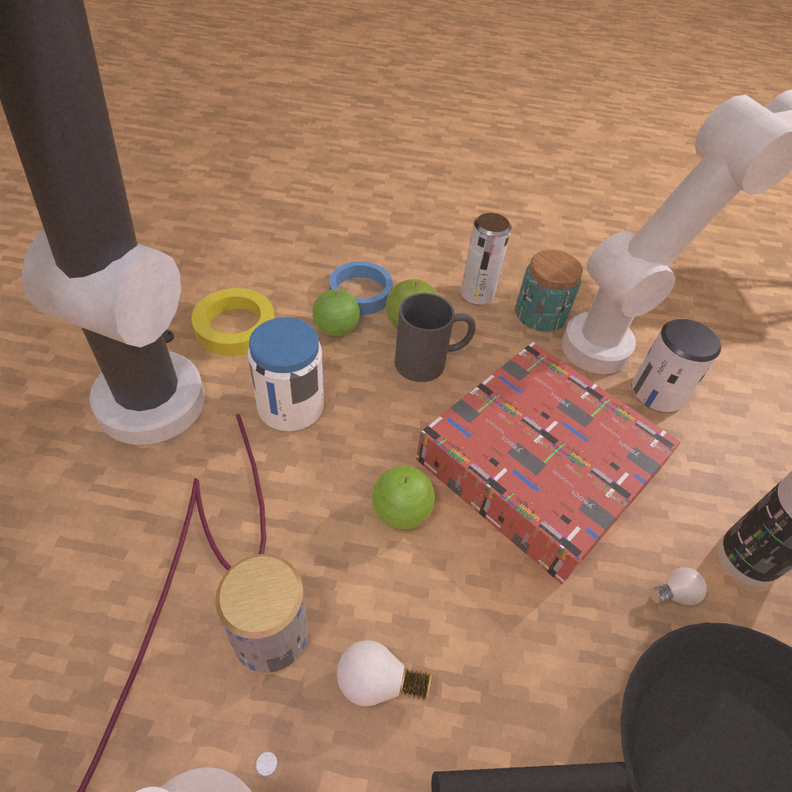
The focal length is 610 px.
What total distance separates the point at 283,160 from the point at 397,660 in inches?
36.96

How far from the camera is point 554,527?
63.4 cm

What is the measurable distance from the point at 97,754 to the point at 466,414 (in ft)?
1.60

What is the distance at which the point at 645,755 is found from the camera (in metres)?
0.56

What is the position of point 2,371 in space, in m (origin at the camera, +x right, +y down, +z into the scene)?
(-0.512, -0.032, 0.791)

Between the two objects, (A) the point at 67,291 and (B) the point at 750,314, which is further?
(B) the point at 750,314

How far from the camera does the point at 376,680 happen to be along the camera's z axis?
53.7 cm

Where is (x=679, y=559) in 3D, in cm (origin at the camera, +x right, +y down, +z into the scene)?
(32.0, 18.5, 68.7)

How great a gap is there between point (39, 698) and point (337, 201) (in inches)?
33.32

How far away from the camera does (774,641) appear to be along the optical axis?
1.935 ft

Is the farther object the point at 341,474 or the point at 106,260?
the point at 341,474

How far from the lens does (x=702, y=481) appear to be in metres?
0.76

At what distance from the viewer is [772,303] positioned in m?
0.98

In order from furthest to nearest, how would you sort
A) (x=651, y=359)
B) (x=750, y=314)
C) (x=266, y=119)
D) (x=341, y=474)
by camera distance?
(x=266, y=119), (x=750, y=314), (x=651, y=359), (x=341, y=474)

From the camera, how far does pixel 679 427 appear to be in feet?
2.65

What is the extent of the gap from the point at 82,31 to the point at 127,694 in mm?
558

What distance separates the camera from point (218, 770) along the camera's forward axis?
37.1cm
